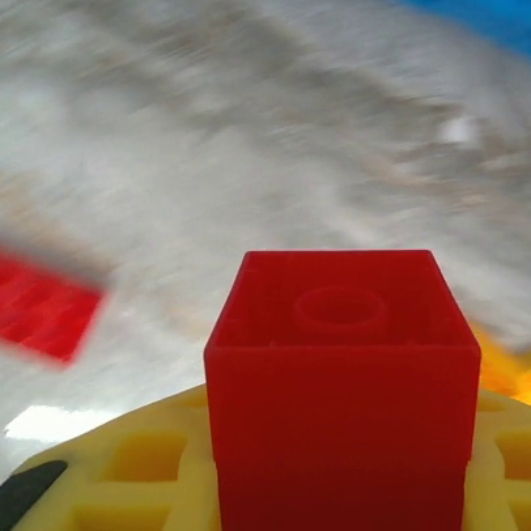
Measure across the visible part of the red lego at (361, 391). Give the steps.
Real size: about 3.0 cm
Edge pixels: (208, 391), (476, 391)
Apparent size = 476 - 208 = 268 px
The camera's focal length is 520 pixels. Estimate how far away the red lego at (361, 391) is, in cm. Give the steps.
Distance from the camera = focal length * real size / apparent size = 520 * 3.0 / 268 = 5.8 cm
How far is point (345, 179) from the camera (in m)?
0.256
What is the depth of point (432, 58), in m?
0.268
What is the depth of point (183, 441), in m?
0.068
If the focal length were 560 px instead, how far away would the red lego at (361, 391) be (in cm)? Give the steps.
Distance from the camera = focal length * real size / apparent size = 560 * 3.0 / 268 = 6.3 cm
